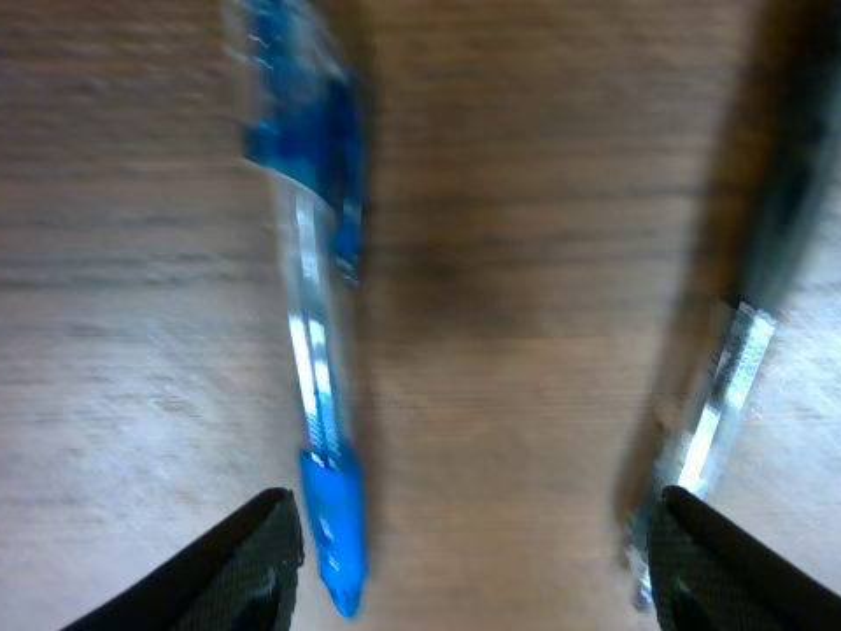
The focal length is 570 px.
the blue pen located at <312, 316> approach depth from the jaw tips:
2cm
TCP line-up move for the blue pen located at <312, 316>:
3cm left / 3cm up
the black pen located at <733, 333> left-right offset from the jaws:
5cm right
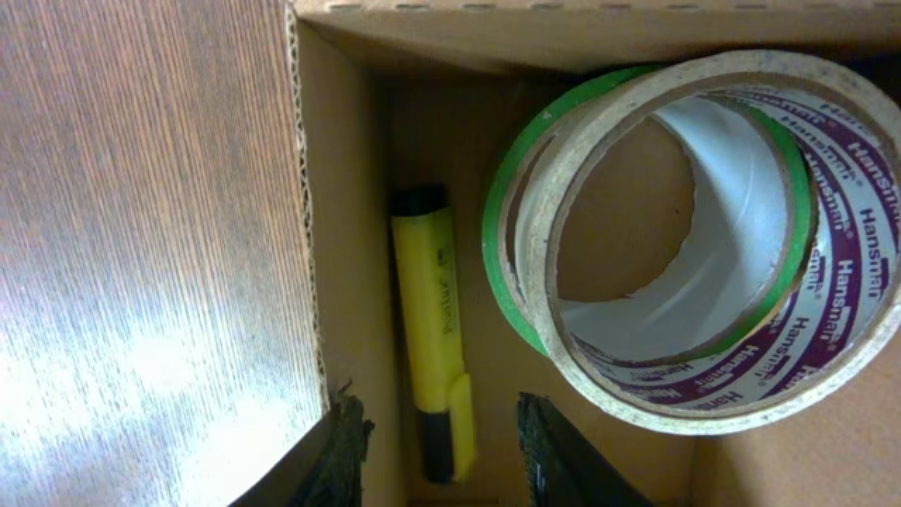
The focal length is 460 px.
the yellow highlighter located at <432, 324> approach depth from the jaw tips:
7cm
TCP line-up move for the purple-printed roll located at <845, 241>:
10cm right / 3cm up
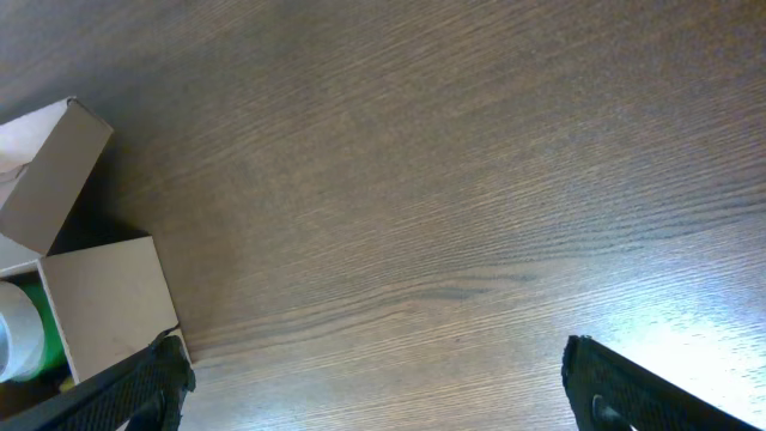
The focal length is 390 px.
the roll located at <22, 329> approach depth from the jaw tips:
19cm
